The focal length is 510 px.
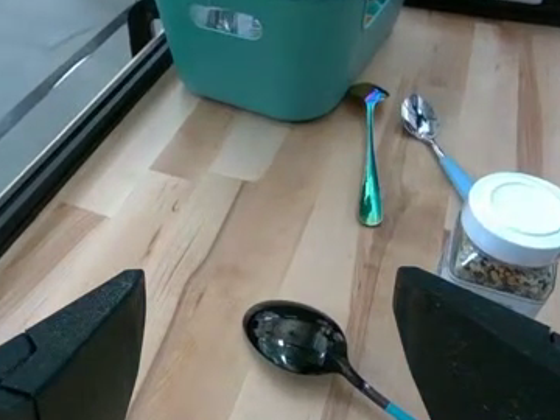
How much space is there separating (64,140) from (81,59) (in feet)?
6.299

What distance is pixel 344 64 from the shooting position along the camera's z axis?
15.52 inches

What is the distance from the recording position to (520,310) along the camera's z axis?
9.46 inches

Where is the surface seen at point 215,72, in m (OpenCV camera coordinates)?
(-0.054, -0.114, 0.413)

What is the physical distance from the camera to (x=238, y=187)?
0.377 m

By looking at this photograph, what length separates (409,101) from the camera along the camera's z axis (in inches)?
17.00

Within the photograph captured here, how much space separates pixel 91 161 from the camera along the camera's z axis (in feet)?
1.289

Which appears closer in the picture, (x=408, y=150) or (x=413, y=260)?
(x=413, y=260)

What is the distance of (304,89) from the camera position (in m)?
0.395

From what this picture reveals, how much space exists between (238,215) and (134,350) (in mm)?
265

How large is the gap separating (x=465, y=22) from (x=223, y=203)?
0.363 meters

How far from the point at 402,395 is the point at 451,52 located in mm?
364

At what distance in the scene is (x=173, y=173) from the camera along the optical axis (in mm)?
386

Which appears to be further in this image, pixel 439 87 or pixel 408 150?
pixel 439 87

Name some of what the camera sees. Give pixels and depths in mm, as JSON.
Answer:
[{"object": "teal bin", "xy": [262, 44], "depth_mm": 367}]

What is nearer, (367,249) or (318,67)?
(367,249)

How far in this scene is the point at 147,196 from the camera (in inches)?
14.49

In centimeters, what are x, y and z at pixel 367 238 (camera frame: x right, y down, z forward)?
(5.8, 1.9, 34.9)
